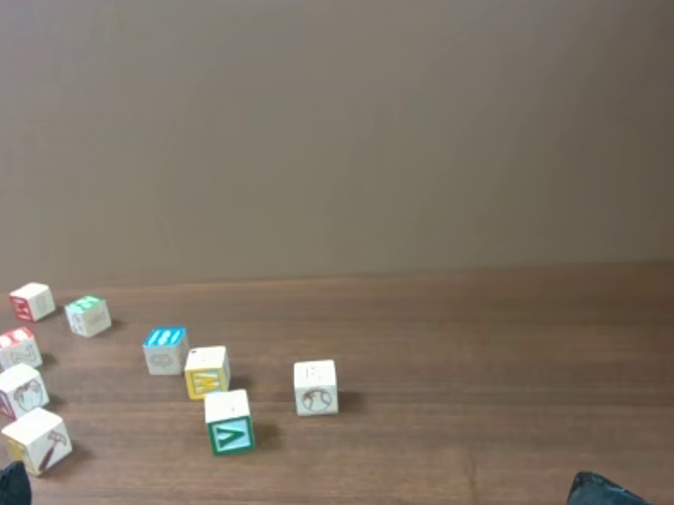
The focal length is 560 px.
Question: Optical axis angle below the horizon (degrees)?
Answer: About 22 degrees

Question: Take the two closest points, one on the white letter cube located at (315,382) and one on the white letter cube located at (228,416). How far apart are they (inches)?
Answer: About 1.4 inches

